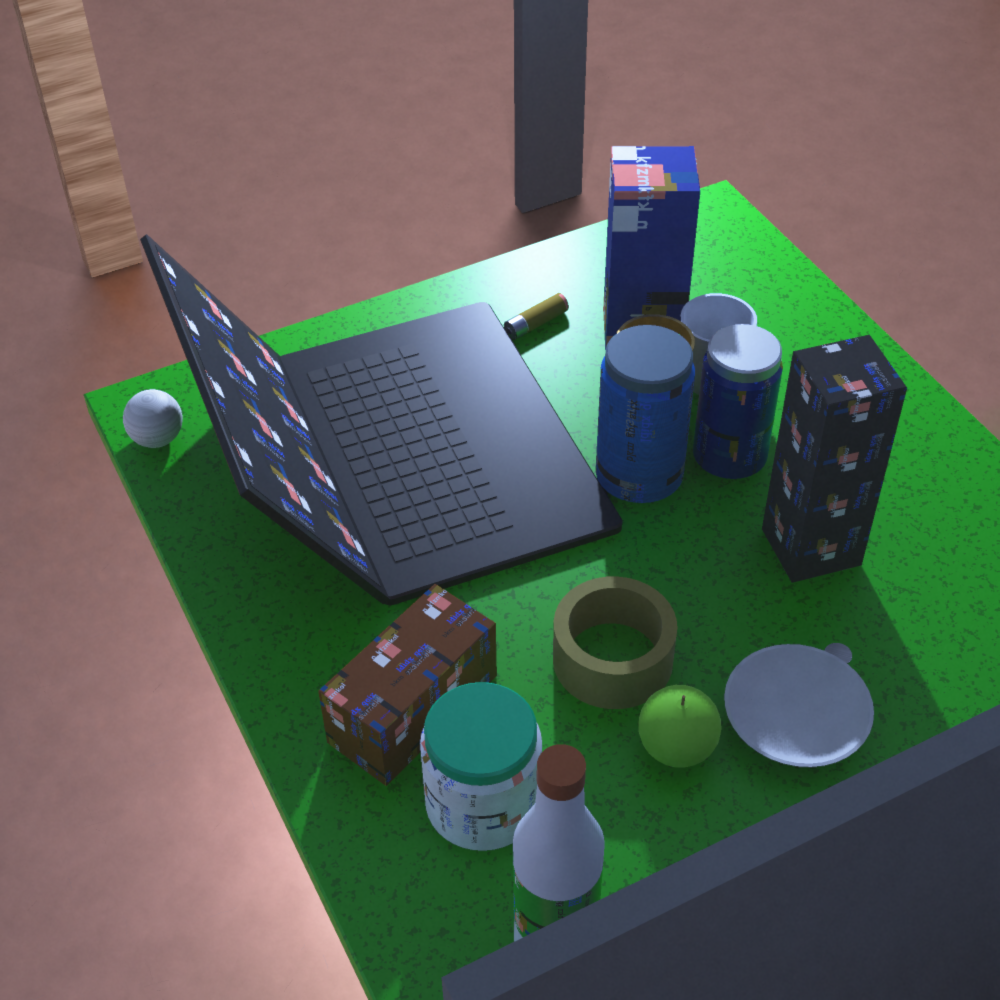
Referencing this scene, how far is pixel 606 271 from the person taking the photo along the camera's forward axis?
149.7cm

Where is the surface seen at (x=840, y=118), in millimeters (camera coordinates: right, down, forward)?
(708, -794, 3139)

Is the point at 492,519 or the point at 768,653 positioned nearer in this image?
the point at 768,653

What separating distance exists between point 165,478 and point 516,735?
49.3 centimetres

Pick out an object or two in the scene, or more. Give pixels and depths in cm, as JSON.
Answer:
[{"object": "battery", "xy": [536, 316], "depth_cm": 152.8}, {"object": "box", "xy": [649, 233], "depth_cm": 140.1}]

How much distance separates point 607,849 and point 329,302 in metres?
1.780

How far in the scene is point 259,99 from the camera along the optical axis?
126.48 inches

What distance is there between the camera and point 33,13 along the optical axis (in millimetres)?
2422

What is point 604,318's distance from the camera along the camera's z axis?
153.4cm

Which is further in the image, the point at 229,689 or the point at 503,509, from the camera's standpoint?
the point at 503,509

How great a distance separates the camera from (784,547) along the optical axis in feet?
4.299

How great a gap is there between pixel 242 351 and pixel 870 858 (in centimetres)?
79.4

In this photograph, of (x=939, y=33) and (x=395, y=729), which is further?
(x=939, y=33)

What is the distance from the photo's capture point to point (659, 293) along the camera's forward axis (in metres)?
1.453

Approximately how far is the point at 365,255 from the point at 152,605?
883 mm

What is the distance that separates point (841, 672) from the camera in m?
1.226

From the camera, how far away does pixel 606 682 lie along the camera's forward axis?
3.938 ft

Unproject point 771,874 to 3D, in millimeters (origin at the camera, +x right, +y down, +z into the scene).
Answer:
(135, 186, 748)
